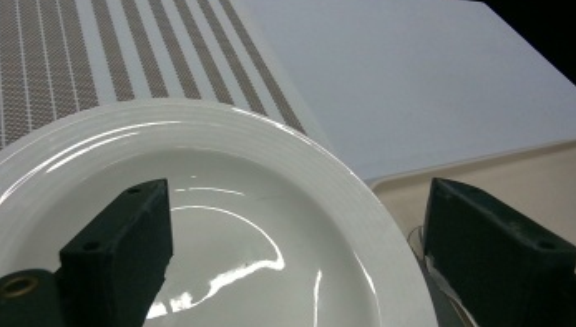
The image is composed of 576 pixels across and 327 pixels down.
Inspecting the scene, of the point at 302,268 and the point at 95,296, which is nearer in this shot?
the point at 95,296

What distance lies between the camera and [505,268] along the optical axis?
65 millimetres

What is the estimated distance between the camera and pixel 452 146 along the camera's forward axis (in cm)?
33.8

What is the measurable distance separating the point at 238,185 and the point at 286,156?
0.032 m

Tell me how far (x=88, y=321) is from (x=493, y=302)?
7.4 centimetres

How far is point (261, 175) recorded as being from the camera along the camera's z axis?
0.203 meters

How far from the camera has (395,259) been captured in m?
0.188

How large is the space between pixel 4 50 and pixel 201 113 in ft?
0.449

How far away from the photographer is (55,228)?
145 millimetres

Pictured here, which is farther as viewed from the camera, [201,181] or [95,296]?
[201,181]

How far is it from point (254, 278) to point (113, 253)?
0.428 ft

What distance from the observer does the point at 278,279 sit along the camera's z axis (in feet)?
0.604

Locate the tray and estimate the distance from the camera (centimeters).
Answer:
(550,181), 35.6 centimeters

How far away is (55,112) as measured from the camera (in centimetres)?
20.4

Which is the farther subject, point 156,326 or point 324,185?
point 324,185

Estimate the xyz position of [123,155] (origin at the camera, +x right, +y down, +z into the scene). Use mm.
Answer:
(-80, -4, 171)

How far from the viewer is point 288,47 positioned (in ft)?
1.106

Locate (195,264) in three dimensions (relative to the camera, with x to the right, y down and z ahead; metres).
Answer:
(-0.046, 0.050, 0.174)

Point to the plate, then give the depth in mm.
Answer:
[251,249], 189 mm
